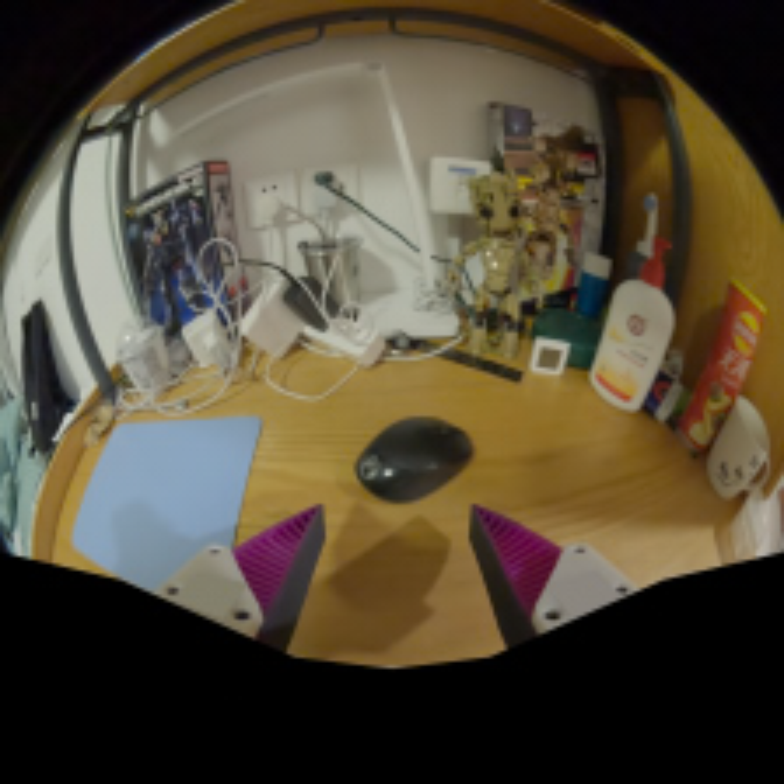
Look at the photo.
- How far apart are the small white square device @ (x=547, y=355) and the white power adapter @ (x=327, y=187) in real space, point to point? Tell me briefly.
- Around 38.9 centimeters.
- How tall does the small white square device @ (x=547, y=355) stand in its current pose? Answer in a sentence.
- Its top is 4.0 centimeters up.
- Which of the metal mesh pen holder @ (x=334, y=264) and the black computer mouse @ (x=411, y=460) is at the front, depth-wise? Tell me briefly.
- the black computer mouse
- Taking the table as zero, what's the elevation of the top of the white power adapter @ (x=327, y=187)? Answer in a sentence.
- It reaches 23.5 centimeters.
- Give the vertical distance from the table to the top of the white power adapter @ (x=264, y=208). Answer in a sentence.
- It reaches 21.7 centimeters.
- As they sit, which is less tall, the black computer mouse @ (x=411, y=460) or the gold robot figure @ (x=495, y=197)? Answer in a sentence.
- The black computer mouse is less tall.
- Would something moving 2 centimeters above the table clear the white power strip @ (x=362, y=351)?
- No.
